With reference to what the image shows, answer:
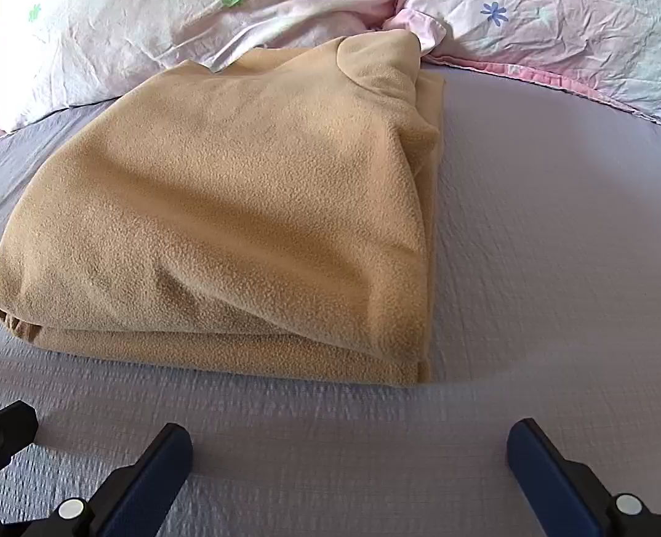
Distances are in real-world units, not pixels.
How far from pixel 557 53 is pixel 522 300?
0.365 m

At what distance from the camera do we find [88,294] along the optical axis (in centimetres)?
10.9

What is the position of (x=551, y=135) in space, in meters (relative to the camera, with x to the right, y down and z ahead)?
(0.166, -0.109, 0.242)

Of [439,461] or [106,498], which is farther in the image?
[439,461]

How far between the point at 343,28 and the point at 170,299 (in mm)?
332

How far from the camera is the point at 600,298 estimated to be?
0.136 metres

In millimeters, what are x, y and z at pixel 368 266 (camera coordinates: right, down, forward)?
(11, -1, 110)

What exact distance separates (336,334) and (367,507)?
0.163ft

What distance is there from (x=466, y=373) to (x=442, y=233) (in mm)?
69

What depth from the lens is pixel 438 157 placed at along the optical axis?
201 millimetres

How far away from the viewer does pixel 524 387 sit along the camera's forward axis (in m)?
0.111

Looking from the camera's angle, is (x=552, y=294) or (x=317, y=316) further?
(x=552, y=294)

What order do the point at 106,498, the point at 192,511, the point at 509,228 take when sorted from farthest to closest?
the point at 509,228
the point at 192,511
the point at 106,498

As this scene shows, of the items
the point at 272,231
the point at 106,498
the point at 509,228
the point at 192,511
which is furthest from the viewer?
the point at 509,228

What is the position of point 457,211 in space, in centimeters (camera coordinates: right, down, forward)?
(6.1, -2.9, 17.4)

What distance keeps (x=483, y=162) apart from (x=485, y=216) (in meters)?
0.055

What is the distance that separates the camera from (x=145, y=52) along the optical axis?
337mm

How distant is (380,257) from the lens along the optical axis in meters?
0.111

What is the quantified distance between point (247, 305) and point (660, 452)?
0.155 meters

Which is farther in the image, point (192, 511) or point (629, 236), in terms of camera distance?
point (629, 236)

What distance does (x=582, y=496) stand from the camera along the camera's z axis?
0.179 ft

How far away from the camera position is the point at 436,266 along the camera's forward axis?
0.149 meters

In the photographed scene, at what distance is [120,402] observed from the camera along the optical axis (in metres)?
0.112
